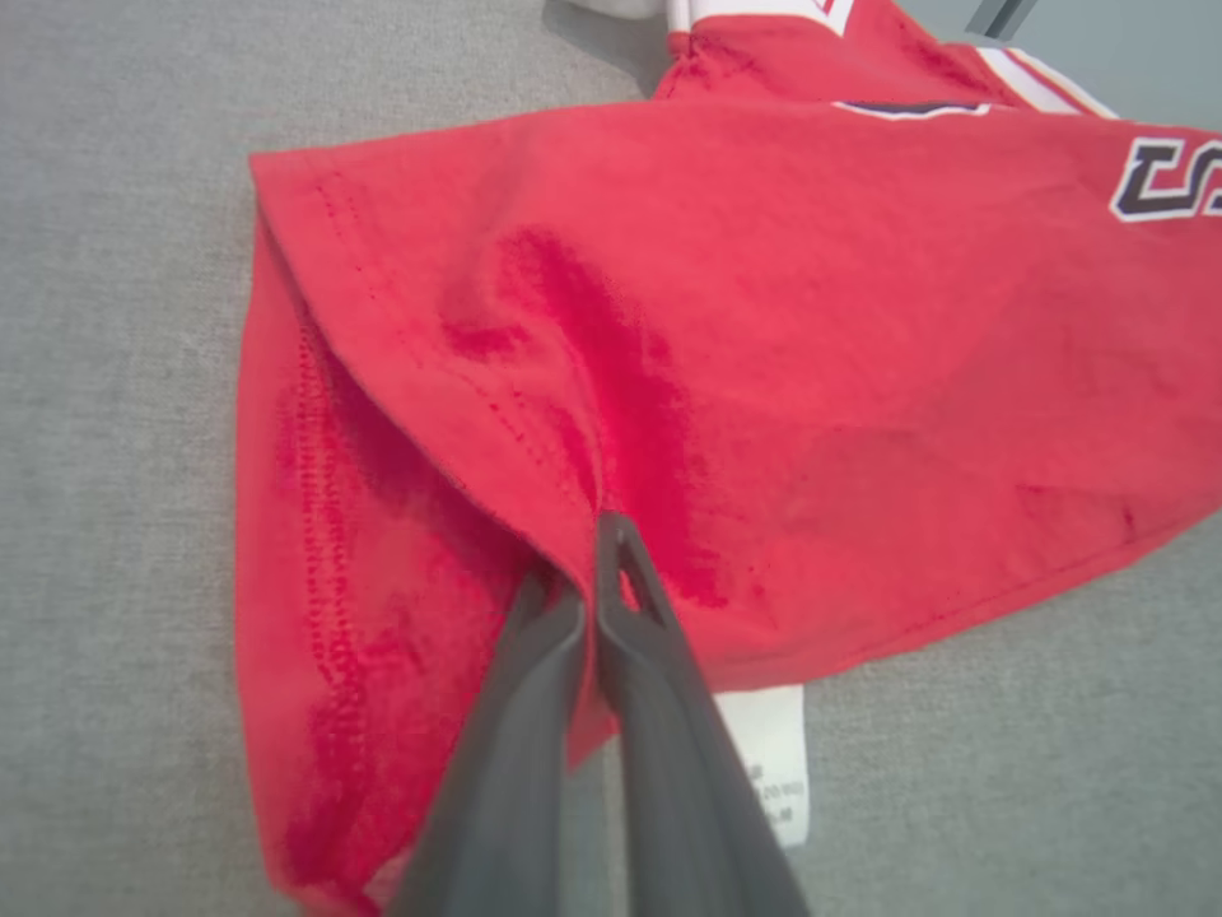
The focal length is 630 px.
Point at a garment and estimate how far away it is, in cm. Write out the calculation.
Position in the image: (876, 316)
Endpoints: (636, 104), (889, 653)
Apparent size = √((889 − 636)² + (653 − 104)²) = 604 px
True size ≈ 14.2 cm
Depth = focal length × true size ÷ apparent size = 630 × 14.2 ÷ 604 = 14.8 cm
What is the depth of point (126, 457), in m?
0.118
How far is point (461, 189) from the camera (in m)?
0.147
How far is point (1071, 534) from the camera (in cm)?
15.1
